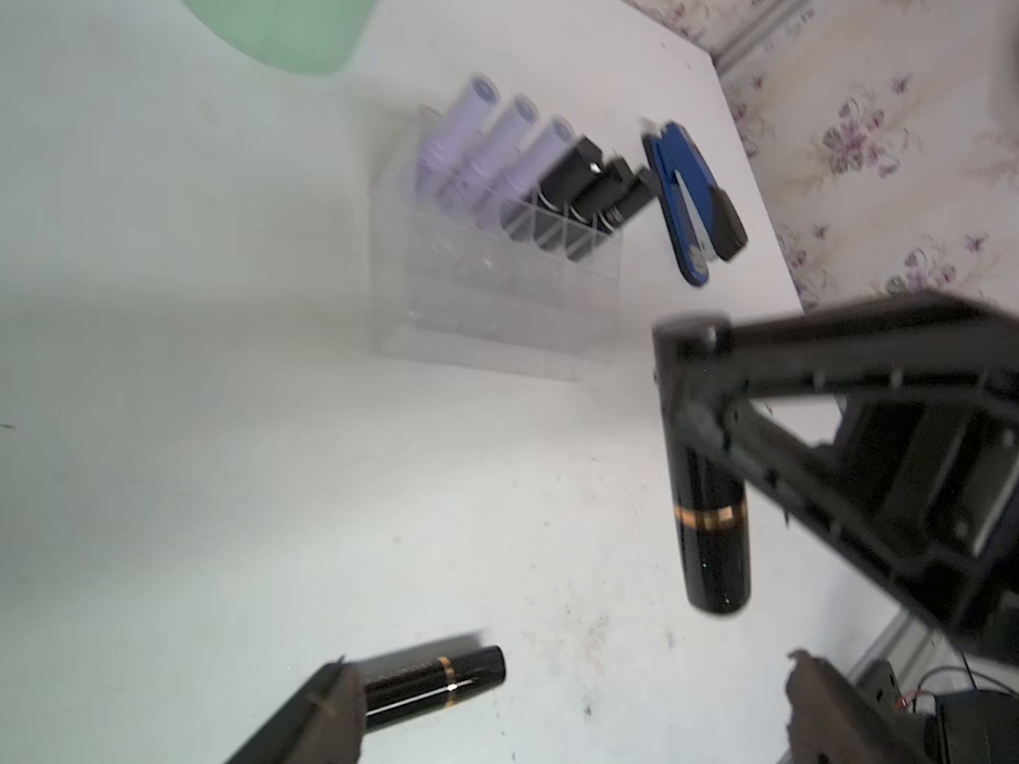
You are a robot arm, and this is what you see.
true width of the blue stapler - 0.057 m
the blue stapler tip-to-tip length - 0.135 m
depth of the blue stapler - 0.518 m
